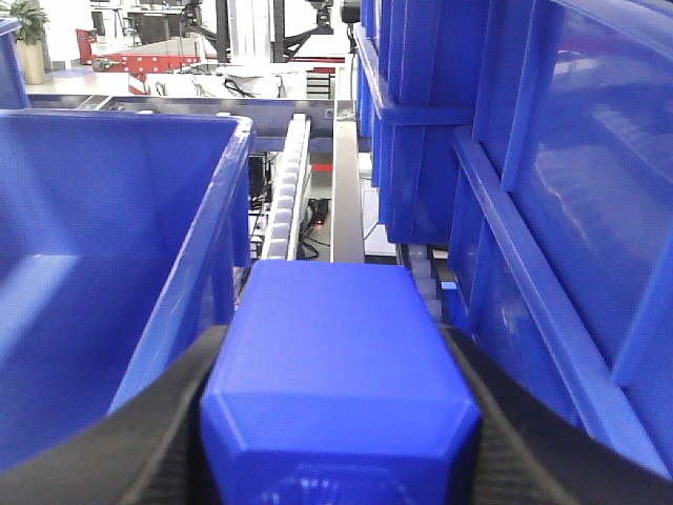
* **sensor-to-point at [144, 259] distance (centimetres):** 59.3
* **farther one between the point at [206, 123] and the point at [591, 417]:** point at [206, 123]
* **range to the point at [506, 227] (centimetres):** 36.5
* **estimated depth of the point at [103, 254] (centimetres):** 59.3
* **sensor-to-point at [392, 477] distance (centimetres):** 7.2
* **the point at [326, 305] range from camera (centimetres):** 10.3
